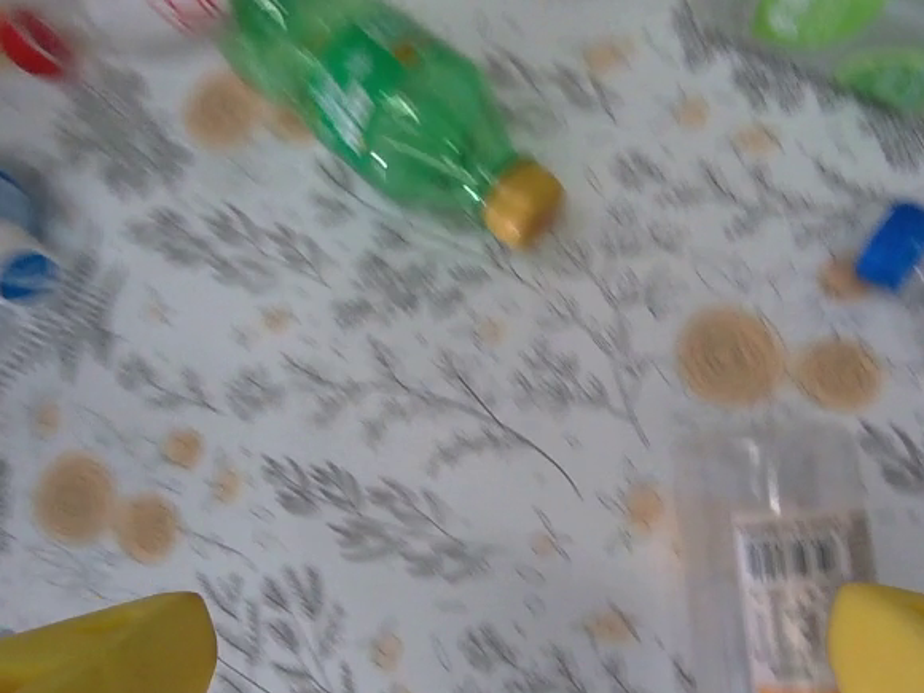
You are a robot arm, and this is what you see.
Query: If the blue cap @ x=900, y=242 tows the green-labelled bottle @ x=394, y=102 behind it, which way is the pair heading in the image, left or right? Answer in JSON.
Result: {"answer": "right"}
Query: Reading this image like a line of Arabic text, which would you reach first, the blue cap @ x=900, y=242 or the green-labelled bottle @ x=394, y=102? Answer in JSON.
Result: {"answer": "the blue cap"}
